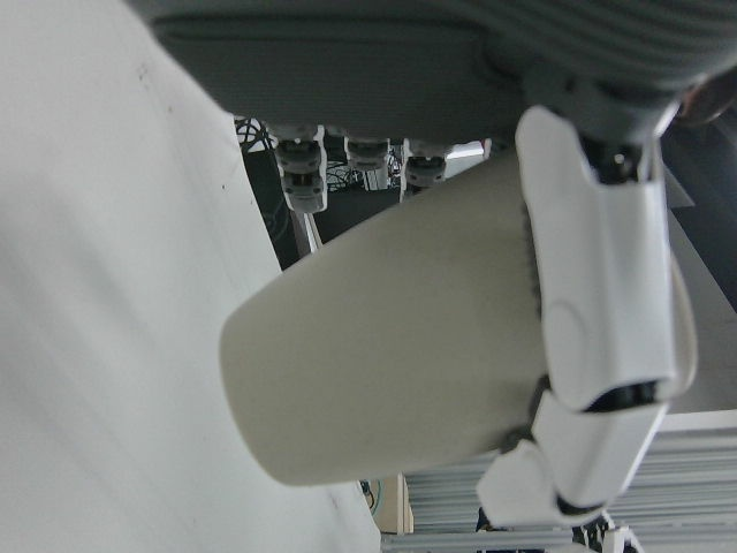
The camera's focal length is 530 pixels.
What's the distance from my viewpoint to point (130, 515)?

About 0.358 meters

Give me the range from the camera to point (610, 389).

About 0.078 meters

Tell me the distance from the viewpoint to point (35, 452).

About 0.286 meters

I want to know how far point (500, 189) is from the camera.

About 0.110 meters

